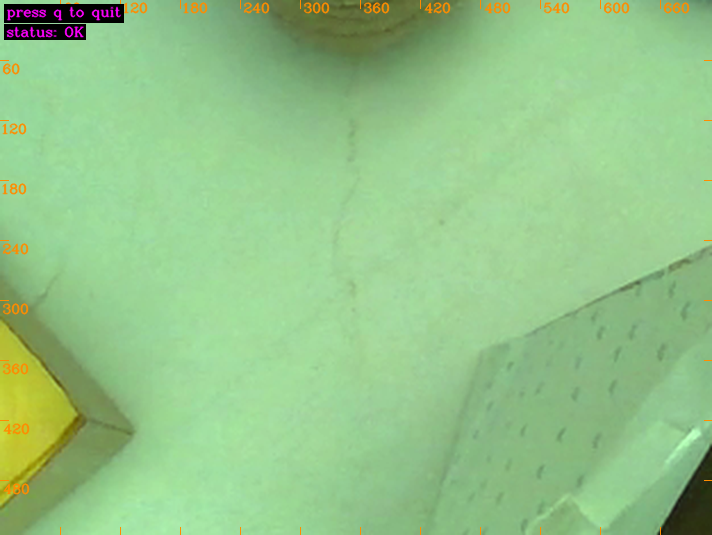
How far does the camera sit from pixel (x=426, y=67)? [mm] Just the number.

372

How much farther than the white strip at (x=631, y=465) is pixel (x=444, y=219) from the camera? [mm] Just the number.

257

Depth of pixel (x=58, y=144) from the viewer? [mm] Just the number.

361

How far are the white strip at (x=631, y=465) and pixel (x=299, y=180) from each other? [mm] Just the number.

271

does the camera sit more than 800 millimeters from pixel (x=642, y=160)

no

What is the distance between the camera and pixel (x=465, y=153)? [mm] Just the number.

364

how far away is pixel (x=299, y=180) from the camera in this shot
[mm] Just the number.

359

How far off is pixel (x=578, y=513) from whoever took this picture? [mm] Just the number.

101

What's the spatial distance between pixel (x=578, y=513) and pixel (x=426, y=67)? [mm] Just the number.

293

